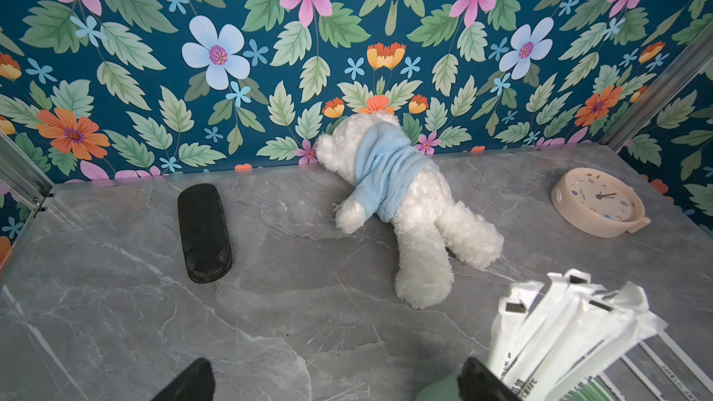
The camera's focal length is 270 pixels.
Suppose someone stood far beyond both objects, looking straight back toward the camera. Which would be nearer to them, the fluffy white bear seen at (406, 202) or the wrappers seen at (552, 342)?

the fluffy white bear

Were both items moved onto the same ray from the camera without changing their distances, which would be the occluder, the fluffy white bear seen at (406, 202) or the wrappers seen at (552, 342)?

the wrappers

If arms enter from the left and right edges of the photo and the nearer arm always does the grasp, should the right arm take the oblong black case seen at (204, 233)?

no

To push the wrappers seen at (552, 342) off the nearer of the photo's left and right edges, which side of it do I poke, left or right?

left

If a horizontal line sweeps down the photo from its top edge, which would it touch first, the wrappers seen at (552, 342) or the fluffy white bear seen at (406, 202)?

the fluffy white bear

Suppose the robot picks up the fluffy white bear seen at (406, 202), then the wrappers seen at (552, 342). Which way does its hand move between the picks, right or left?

right

